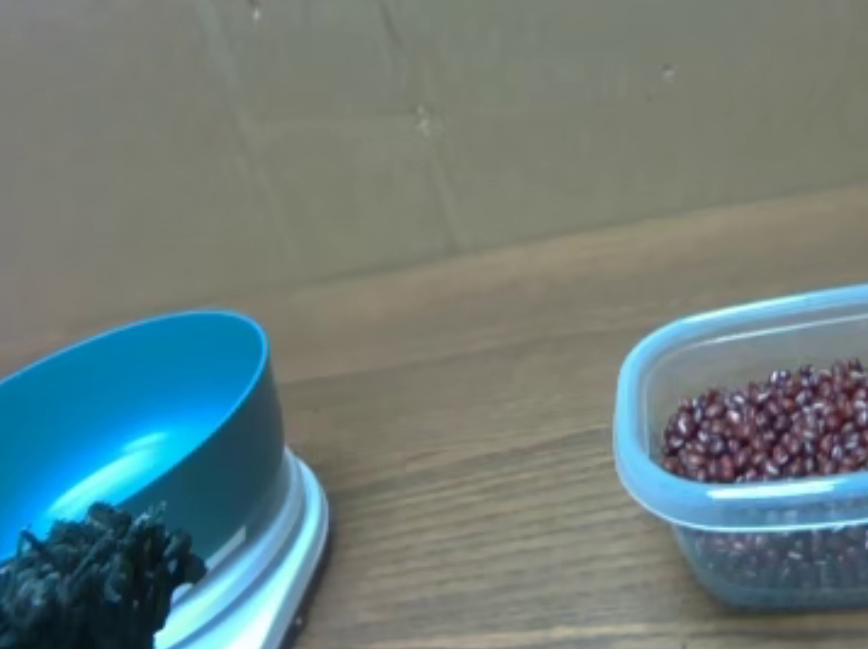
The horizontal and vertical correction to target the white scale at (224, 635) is 5.1 in left and 7.5 in down.
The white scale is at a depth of 12.1 in.
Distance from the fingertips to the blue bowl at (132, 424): 14.8 in.
